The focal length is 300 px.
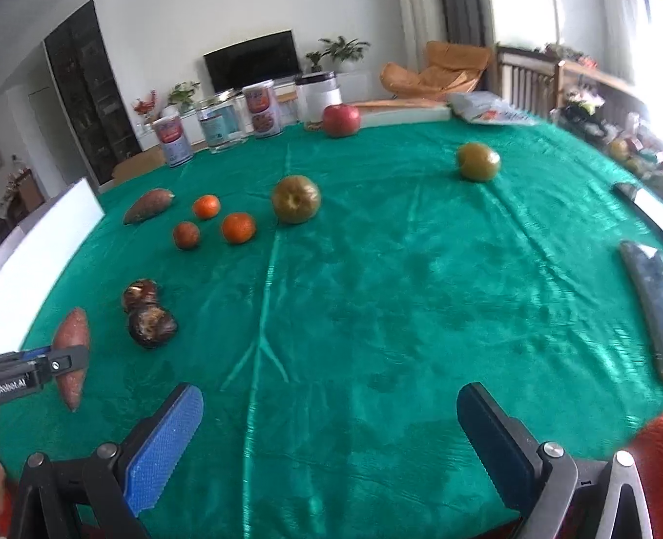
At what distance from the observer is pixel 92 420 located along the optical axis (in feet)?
0.54

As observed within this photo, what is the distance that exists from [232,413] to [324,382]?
0.06m

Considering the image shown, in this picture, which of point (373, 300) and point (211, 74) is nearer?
point (373, 300)

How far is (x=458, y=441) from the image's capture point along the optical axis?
0.426ft

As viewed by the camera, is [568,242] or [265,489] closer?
[265,489]

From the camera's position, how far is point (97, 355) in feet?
0.71

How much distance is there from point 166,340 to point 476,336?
229 mm

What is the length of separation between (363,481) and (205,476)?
0.09 meters

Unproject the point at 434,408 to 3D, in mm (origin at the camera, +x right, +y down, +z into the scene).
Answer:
(58, 76, 147)

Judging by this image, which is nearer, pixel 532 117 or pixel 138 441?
pixel 138 441

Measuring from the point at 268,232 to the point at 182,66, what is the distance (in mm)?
3132

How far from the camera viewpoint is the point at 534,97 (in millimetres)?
1522

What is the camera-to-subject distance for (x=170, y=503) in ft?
0.39

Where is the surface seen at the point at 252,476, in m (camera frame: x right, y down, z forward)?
(-0.043, 0.112, 0.132)

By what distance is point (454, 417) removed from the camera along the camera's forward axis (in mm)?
141

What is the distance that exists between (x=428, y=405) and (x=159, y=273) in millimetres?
290

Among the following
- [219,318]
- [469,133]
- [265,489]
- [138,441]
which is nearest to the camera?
[138,441]

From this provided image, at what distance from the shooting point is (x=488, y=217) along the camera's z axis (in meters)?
0.27

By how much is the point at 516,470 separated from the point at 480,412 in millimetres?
28

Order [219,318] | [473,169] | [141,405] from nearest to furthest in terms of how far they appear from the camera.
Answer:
[141,405]
[219,318]
[473,169]

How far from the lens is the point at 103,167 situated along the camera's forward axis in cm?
262.4

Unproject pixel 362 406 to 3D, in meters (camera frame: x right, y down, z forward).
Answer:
(0.018, 0.077, 0.156)

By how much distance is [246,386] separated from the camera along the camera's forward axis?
0.579 feet
